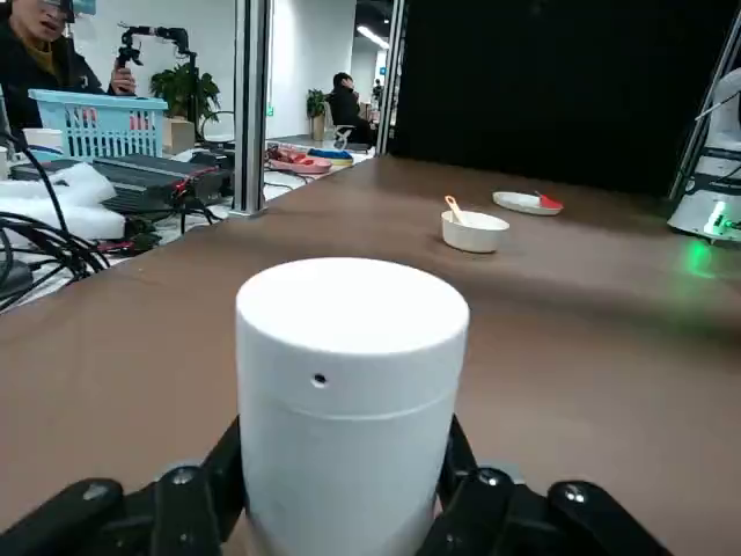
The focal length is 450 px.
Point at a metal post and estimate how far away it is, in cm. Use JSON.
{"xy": [252, 155], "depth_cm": 77.3}
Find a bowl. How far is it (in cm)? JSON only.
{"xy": [482, 234], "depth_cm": 74.9}
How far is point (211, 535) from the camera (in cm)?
7.8
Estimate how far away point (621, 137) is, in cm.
168.8
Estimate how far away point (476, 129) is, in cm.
180.0
